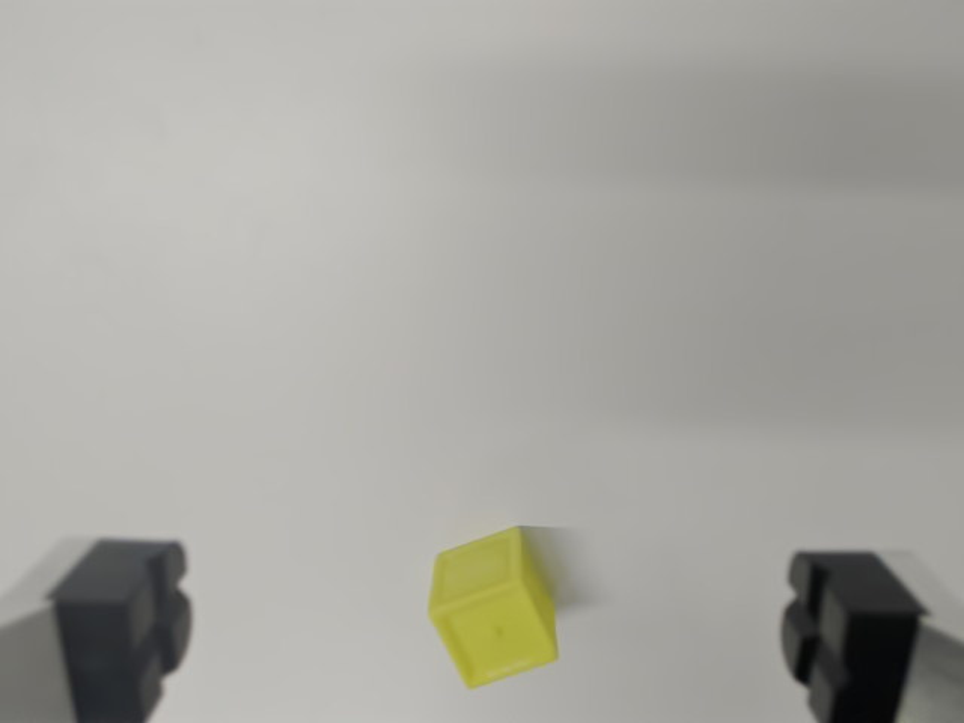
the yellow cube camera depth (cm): 40.9
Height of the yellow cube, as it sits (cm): 5.2
